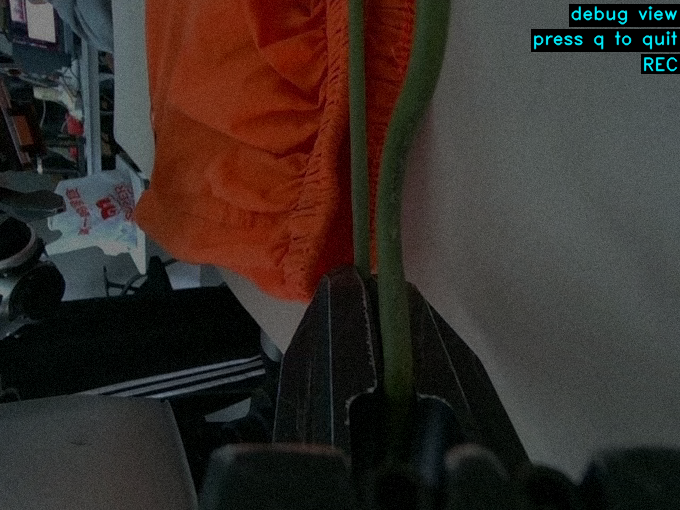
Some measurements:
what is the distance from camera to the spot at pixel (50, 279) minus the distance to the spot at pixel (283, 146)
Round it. 9 in
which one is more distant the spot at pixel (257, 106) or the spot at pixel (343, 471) The spot at pixel (257, 106)
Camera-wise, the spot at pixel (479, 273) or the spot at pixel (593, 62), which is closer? The spot at pixel (593, 62)
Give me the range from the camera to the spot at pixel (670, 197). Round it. 3 in
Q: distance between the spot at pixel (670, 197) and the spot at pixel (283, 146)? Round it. 5 in
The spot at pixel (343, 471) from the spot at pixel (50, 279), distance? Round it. 16 in
